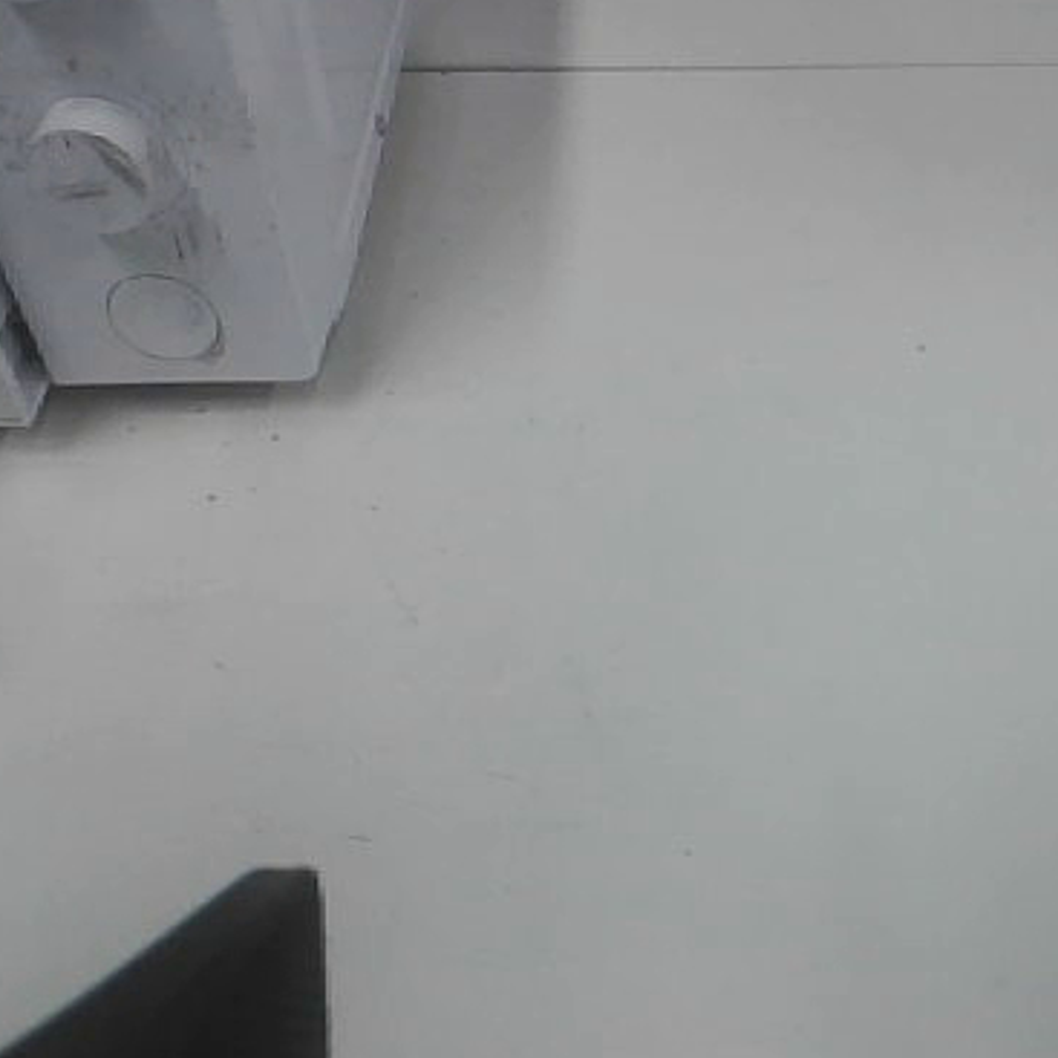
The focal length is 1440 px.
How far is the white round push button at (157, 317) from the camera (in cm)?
48.4
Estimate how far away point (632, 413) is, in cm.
53.2
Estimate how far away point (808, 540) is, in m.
0.490
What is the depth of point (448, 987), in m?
0.381
